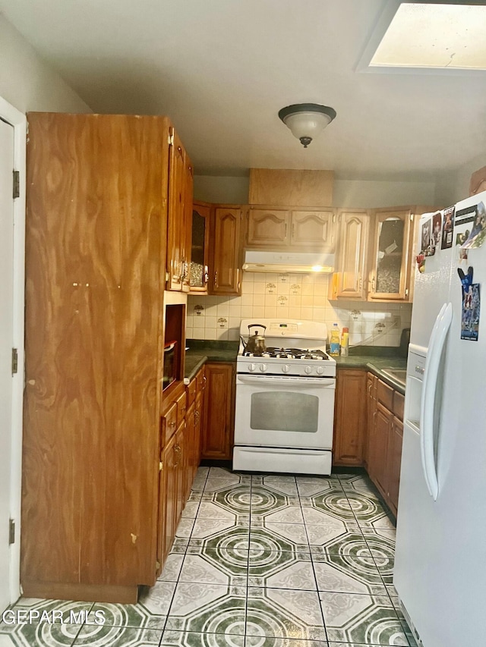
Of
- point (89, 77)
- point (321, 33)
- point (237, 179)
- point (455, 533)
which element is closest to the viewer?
point (455, 533)

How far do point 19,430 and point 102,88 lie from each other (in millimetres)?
1732

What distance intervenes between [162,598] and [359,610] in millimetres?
888

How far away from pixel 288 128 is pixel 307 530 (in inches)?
94.9

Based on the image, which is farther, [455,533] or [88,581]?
[88,581]

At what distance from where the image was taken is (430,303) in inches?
66.1

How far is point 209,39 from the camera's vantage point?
171 cm

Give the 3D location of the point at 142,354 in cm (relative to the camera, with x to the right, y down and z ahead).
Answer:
(-43, 13, 183)

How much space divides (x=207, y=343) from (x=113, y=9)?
2.63 meters

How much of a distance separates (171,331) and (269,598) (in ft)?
4.92

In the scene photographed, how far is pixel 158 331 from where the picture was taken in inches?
71.8

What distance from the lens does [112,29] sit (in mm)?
1667

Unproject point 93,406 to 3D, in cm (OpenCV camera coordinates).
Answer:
(-65, 36, 184)

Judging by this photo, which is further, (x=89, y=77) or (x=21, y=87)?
(x=89, y=77)

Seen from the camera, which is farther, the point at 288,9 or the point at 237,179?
the point at 237,179

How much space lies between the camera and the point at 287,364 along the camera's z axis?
3195 mm

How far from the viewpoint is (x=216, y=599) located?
193cm

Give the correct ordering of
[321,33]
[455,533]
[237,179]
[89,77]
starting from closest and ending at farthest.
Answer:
1. [455,533]
2. [321,33]
3. [89,77]
4. [237,179]

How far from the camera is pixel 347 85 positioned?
2.04 m

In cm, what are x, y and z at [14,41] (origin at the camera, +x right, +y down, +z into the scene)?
(-91, -113, 169)

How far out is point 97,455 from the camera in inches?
72.9

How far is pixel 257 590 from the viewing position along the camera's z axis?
2.00 meters

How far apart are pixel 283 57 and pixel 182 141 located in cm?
122
